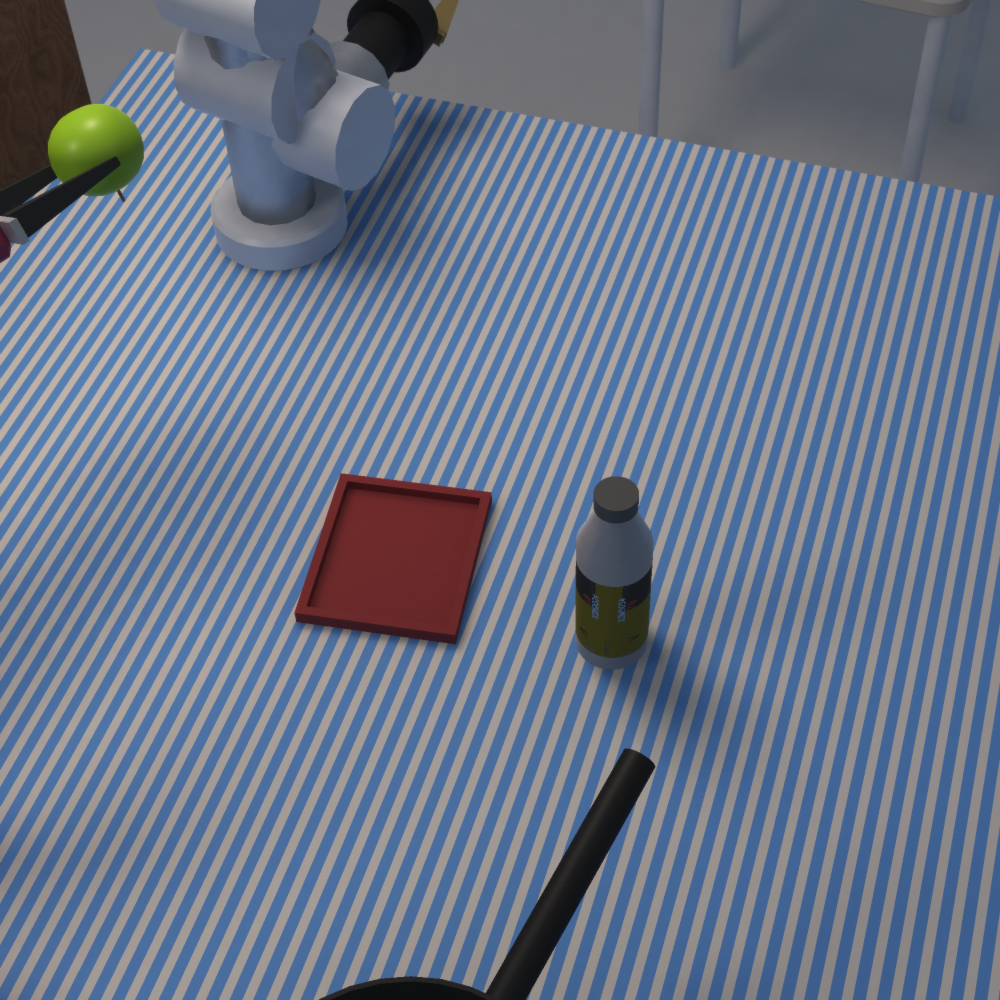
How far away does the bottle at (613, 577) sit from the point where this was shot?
approx. 3.7 ft
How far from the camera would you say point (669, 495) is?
approx. 4.3 ft
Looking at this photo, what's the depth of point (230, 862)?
approx. 3.7 ft
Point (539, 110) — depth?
approx. 8.9 ft
